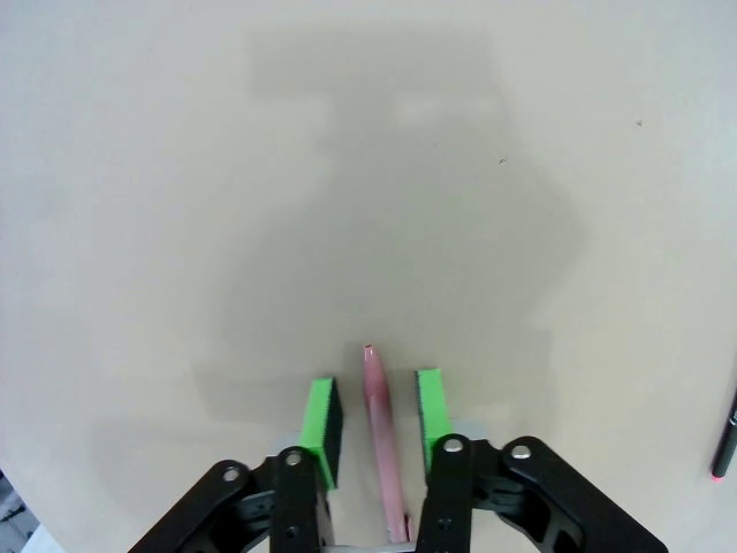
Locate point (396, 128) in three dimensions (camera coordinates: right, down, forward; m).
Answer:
(0.008, -0.051, 0.128)

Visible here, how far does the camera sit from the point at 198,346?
158mm

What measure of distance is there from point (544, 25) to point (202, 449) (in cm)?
22.5

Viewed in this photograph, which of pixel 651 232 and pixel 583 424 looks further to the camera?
pixel 583 424

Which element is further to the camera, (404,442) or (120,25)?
(404,442)

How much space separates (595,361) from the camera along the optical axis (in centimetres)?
15.5

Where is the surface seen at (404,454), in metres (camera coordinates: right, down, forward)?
(0.014, 0.074, 0.173)

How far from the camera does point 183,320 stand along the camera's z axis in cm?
15.4

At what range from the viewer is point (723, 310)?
0.477 feet

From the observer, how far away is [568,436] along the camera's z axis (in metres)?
0.17

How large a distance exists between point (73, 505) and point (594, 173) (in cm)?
35.3

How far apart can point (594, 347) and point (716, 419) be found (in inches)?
4.49

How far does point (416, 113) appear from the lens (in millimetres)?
126

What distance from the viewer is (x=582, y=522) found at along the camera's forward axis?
0.239 feet

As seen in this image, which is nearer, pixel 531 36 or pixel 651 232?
pixel 531 36

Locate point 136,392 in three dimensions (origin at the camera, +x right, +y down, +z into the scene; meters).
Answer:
(-0.109, 0.049, 0.168)

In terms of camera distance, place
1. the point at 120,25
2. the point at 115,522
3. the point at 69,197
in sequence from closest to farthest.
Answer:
the point at 120,25
the point at 69,197
the point at 115,522

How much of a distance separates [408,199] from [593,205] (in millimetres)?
67

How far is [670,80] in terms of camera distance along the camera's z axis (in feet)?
0.38

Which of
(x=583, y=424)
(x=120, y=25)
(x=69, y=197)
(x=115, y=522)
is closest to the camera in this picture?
(x=120, y=25)

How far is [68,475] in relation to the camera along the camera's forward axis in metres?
0.20

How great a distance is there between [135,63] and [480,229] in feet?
0.46

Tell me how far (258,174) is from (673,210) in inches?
6.15
